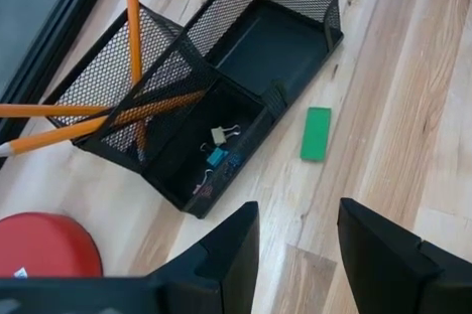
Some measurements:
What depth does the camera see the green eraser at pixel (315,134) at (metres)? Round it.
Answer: 0.27
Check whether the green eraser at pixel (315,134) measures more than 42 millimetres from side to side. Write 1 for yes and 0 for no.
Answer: 0
